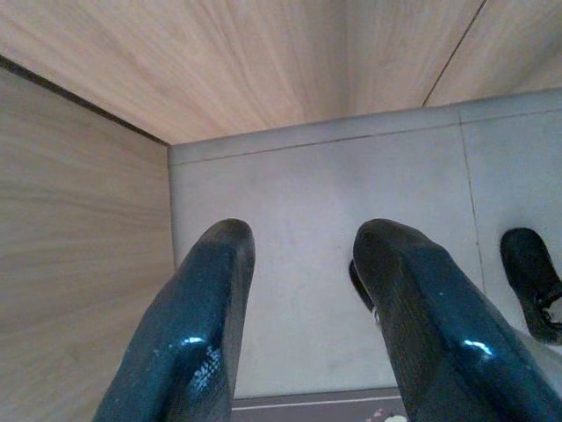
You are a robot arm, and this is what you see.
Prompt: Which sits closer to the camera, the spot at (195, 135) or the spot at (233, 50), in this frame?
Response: the spot at (233, 50)

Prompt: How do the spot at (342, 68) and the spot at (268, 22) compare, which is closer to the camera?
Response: the spot at (268, 22)

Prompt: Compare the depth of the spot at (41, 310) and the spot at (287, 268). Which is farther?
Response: the spot at (287, 268)

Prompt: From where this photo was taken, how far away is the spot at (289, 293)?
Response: approximately 0.69 meters

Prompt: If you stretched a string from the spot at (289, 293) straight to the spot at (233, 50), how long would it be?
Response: approximately 0.46 meters

